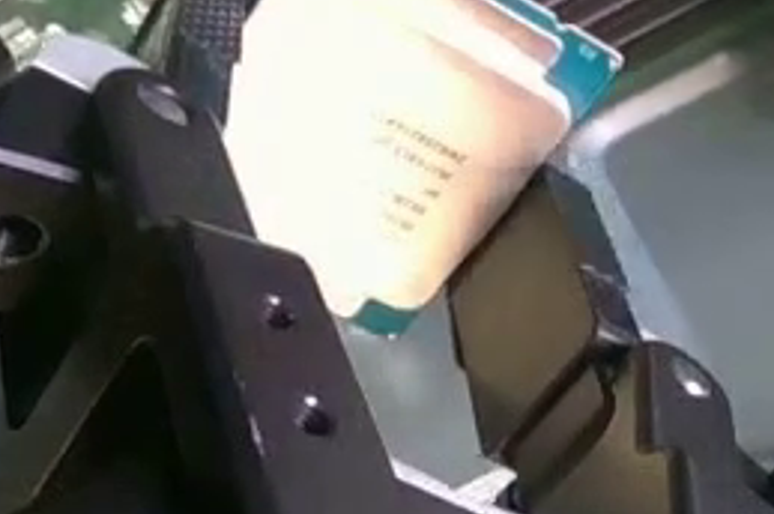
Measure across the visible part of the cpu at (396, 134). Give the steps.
True size ≈ 4.0 cm
Opposite edges: (241, 40), (509, 203)
Size in pixels = √((509 − 241)² + (203 − 40)²) = 314 px
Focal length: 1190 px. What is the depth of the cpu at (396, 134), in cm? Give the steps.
Depth = focal length × true size / size in pixels = 1190 × 4.0 / 314 = 15.2 cm
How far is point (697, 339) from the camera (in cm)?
25.4
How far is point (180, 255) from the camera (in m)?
0.088
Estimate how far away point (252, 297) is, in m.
0.087
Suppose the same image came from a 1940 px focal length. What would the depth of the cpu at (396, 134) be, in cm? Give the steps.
Depth = focal length × true size / size in pixels = 1940 × 4.0 / 314 = 24.7 cm
